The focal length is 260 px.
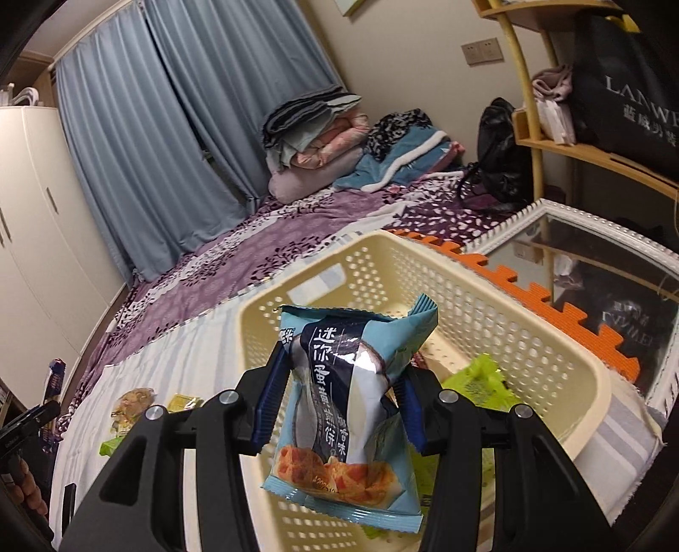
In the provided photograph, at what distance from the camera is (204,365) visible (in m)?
0.406

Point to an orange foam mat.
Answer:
(554,322)

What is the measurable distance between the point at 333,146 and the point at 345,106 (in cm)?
22.5

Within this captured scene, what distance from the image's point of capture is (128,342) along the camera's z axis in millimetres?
830

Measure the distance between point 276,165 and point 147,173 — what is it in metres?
0.829

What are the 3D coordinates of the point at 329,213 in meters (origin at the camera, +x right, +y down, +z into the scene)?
(-0.039, -0.259, 1.000)

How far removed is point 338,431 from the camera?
83 mm

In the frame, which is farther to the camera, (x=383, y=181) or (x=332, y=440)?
(x=383, y=181)

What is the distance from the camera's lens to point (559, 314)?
0.698 feet

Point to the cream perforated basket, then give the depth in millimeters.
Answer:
(467, 276), 181 millimeters

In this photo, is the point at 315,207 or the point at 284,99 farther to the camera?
the point at 284,99

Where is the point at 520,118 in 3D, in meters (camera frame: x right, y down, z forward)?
(0.396, -0.352, 0.382)

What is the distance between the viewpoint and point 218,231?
1463 mm

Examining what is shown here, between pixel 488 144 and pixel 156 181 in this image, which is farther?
pixel 156 181

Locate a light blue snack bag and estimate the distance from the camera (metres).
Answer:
(352, 399), 0.083 metres

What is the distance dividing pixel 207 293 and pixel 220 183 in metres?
0.767

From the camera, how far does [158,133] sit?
42.47 inches

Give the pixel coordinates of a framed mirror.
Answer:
(594,272)

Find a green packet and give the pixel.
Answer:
[484,382]

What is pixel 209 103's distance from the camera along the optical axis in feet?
3.782

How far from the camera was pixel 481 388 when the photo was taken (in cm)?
15.2

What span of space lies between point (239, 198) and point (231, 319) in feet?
3.808
